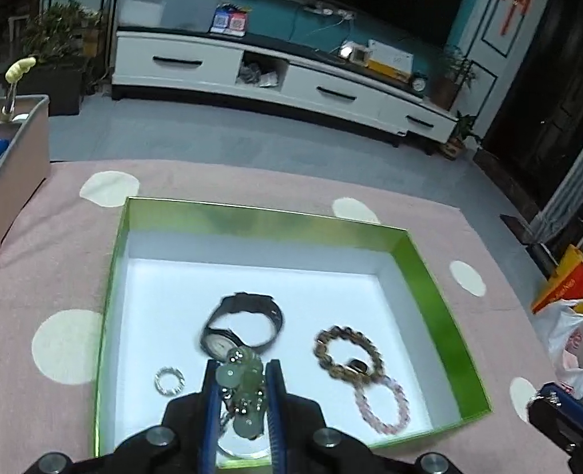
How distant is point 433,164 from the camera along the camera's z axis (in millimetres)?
2210

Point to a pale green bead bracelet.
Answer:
[245,395]

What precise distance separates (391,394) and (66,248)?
333 mm

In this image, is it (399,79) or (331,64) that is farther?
(399,79)

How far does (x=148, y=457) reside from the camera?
0.186ft

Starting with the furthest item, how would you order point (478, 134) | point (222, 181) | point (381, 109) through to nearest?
point (478, 134), point (381, 109), point (222, 181)

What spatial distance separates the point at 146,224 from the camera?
0.279 metres

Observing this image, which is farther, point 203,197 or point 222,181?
point 222,181

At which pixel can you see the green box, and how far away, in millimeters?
[441, 311], 295 millimeters

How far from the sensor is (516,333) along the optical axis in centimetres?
43.0

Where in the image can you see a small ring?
(167, 380)

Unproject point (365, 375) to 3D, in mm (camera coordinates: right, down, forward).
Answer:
(67, 117, 283)

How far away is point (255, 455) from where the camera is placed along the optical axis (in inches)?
8.23

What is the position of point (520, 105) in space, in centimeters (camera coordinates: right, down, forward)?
(193.5, -113.6, 232.6)

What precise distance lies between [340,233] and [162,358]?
0.654ft

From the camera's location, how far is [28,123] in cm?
27.0

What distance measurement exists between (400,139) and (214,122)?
1.289 m

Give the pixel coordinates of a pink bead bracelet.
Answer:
[381,406]

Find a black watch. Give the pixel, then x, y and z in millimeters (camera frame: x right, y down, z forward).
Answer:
(242, 321), at (-41, 72, 295)

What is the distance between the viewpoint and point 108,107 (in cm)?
144.6

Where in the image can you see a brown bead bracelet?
[346,356]

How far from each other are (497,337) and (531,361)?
7.8 centimetres

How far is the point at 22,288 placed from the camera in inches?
9.38
